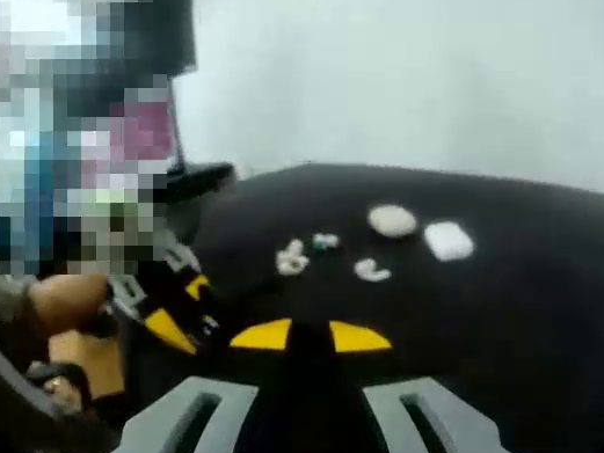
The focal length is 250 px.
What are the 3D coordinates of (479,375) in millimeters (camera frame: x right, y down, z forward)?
(105, 93, 98)

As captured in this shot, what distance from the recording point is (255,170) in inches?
47.76

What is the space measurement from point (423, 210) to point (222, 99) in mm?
1256

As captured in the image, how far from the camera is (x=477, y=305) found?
0.150 meters

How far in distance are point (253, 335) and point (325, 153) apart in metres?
0.800

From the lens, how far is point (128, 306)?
162 mm

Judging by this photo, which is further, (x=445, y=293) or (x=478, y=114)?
(x=478, y=114)

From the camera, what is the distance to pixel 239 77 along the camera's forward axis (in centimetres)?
99.1

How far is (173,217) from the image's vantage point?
1.723 ft

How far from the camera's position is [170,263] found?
0.662 ft

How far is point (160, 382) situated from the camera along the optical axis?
0.132 m

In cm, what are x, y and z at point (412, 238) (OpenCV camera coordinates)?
(12.9, 1.5, 26.8)

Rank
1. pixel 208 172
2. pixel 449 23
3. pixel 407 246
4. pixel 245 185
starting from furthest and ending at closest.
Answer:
pixel 208 172 → pixel 245 185 → pixel 449 23 → pixel 407 246

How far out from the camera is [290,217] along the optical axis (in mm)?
399

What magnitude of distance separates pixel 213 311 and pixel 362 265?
0.135 metres

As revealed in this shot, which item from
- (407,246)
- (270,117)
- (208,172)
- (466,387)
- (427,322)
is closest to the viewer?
(466,387)

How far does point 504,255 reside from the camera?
18.9 centimetres

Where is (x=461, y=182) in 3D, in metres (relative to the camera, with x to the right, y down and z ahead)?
(0.325, -0.085, 0.418)

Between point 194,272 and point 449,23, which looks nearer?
point 194,272

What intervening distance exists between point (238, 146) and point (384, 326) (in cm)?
126.1

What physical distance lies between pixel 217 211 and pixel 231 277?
10.86 inches

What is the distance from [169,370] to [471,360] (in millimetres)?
210

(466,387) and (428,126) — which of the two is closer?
(466,387)
